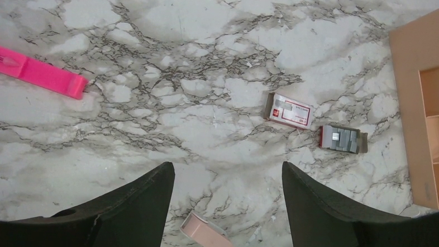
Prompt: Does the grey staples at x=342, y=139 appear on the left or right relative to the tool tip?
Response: right

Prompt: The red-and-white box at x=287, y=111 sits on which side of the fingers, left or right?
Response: right

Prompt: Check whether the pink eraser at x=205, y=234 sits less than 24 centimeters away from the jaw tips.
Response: Yes.

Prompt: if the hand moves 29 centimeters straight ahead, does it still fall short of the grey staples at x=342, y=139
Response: No.

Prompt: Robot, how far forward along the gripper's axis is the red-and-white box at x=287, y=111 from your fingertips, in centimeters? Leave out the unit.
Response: 16.6

